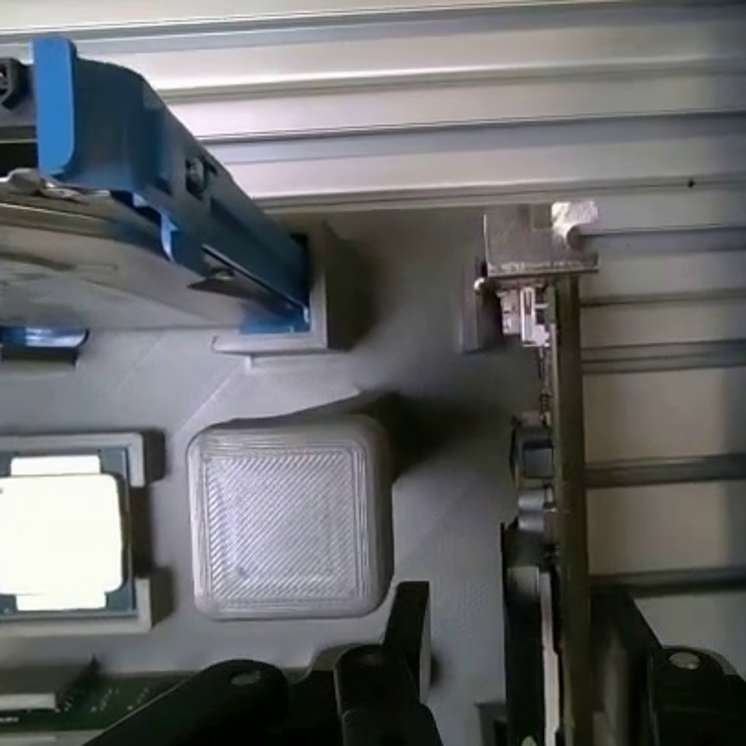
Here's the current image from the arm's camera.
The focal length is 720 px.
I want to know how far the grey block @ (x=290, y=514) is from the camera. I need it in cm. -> From the viewpoint of this photo, the grey block @ (x=290, y=514) is 10.2 centimetres away.
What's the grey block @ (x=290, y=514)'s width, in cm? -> The estimated width of the grey block @ (x=290, y=514) is 2.8 centimetres.
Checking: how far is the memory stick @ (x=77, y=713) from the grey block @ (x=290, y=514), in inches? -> The Euclidean distance from the memory stick @ (x=77, y=713) to the grey block @ (x=290, y=514) measures 6.7 inches.
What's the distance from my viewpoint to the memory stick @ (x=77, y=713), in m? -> The distance from the camera to the memory stick @ (x=77, y=713) is 0.218 metres.
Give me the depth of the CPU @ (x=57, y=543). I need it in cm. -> The camera is separated from the CPU @ (x=57, y=543) by 22.5 centimetres.
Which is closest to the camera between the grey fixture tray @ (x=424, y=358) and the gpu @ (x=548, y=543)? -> Of the gpu @ (x=548, y=543) and the grey fixture tray @ (x=424, y=358), the one nearer the lens is the gpu.
